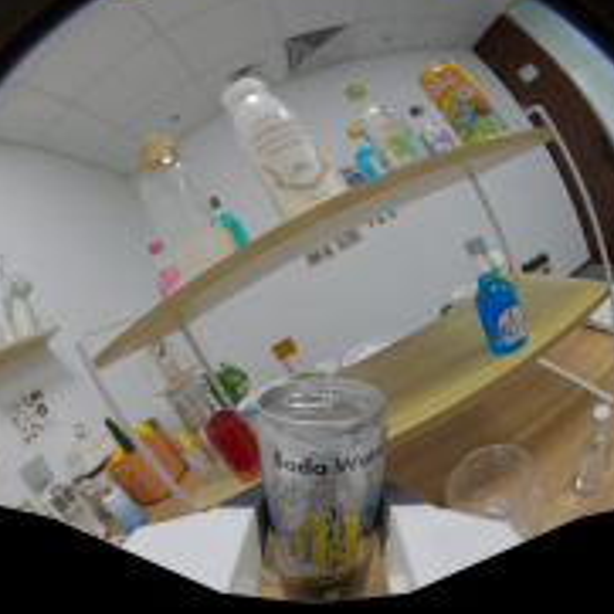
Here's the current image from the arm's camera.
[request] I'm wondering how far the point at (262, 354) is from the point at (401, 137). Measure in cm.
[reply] Looks like 201.1 cm.
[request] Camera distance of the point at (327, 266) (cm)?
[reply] It's roughly 201.1 cm from the lens.
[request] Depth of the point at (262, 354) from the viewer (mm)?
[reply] It's about 2108 mm away.
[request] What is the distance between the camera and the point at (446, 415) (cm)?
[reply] About 19.6 cm.
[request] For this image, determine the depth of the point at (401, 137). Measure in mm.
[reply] 193 mm.
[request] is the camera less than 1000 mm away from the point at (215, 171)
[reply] No.
